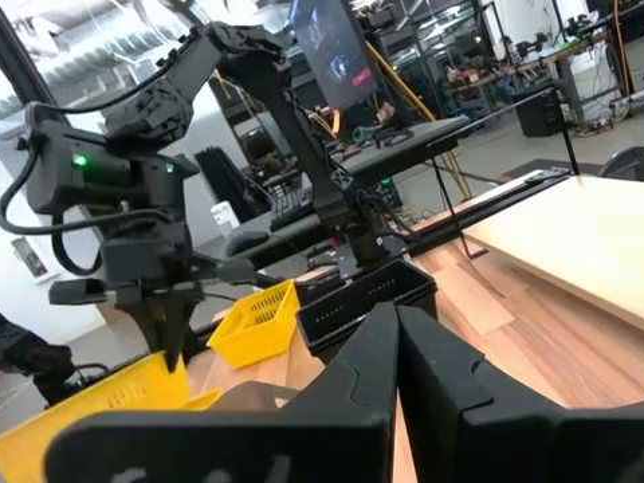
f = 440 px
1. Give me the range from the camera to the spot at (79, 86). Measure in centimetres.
approx. 421.1 centimeters
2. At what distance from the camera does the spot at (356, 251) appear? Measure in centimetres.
approx. 75.6 centimeters
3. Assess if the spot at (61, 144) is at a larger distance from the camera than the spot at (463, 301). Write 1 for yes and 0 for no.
0
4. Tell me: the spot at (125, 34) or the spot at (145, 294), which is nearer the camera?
the spot at (145, 294)
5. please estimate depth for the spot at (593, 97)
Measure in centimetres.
approx. 330.5 centimeters
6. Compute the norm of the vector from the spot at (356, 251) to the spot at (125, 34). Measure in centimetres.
approx. 421.1 centimeters
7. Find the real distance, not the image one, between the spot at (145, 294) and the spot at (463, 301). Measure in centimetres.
approx. 35.8 centimeters
